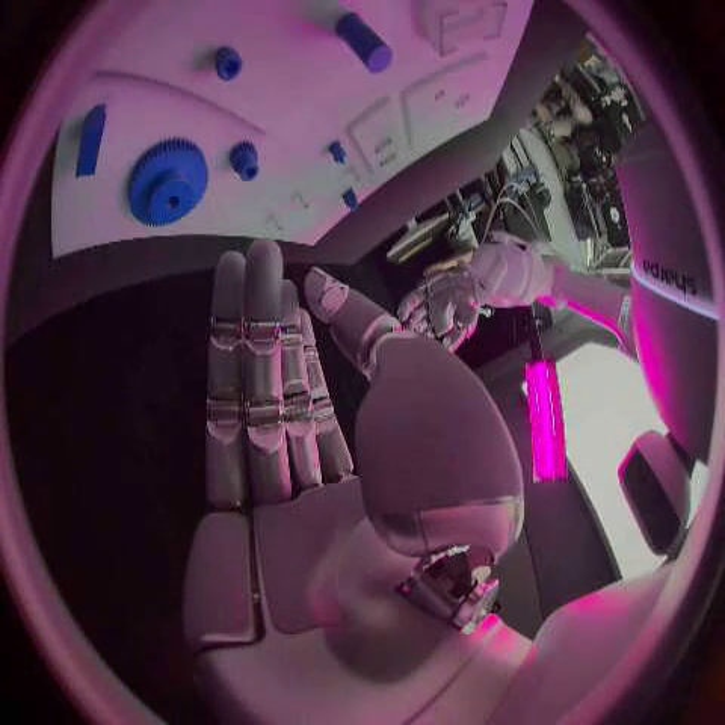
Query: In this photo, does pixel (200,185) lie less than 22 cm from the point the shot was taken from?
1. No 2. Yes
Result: 2
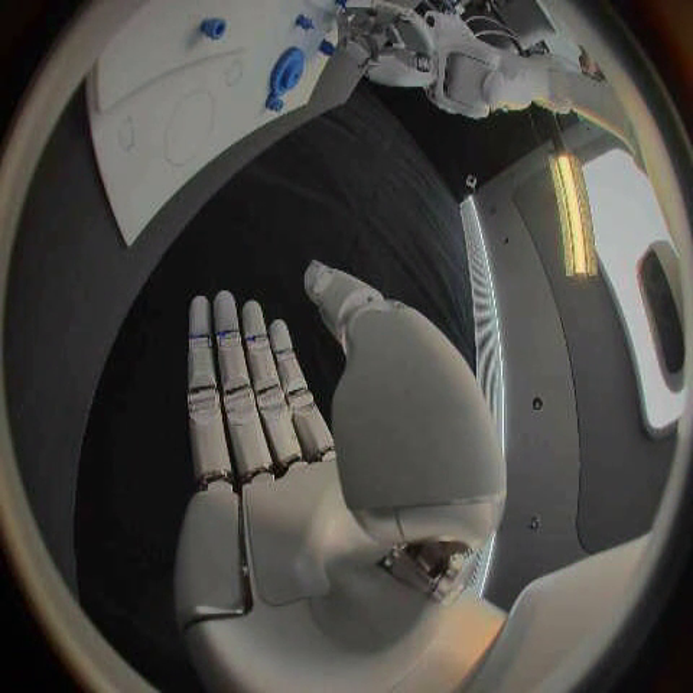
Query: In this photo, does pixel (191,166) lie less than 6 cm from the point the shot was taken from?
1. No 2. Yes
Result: 1
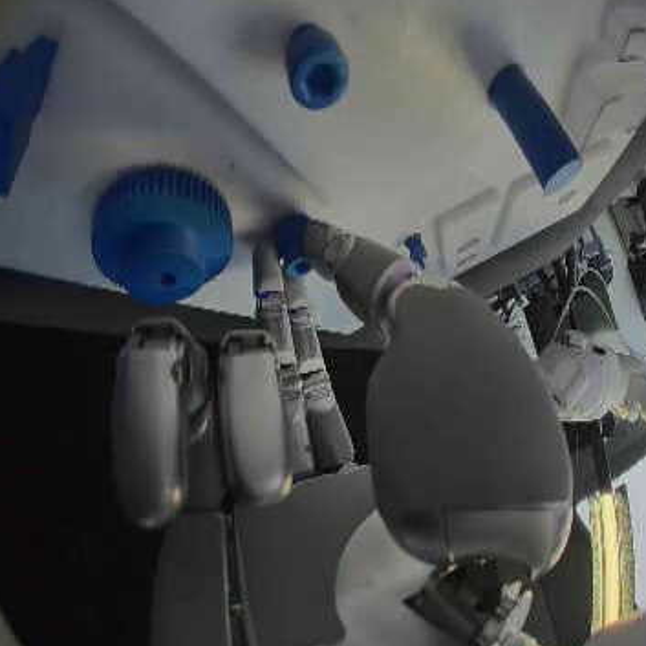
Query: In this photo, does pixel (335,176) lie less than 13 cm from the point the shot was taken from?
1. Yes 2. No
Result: 1
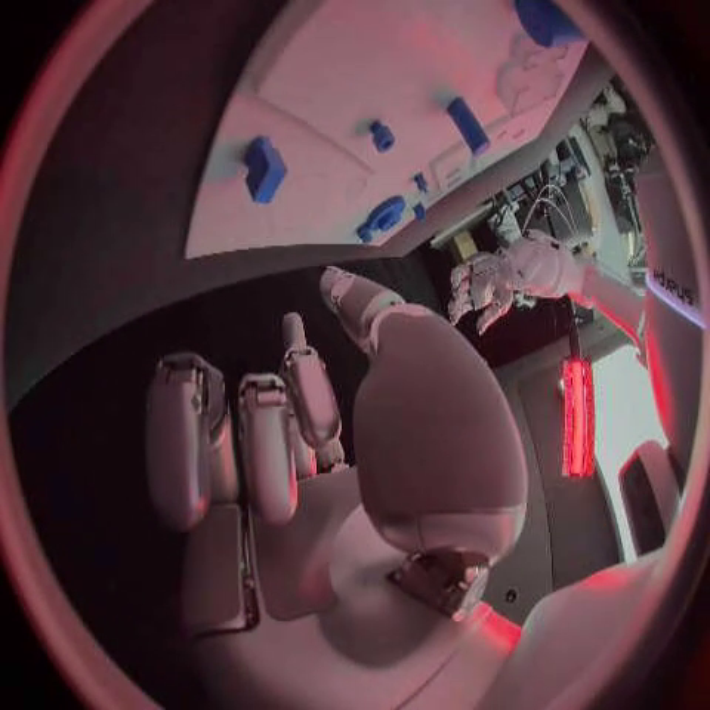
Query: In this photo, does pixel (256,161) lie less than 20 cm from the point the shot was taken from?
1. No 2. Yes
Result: 2
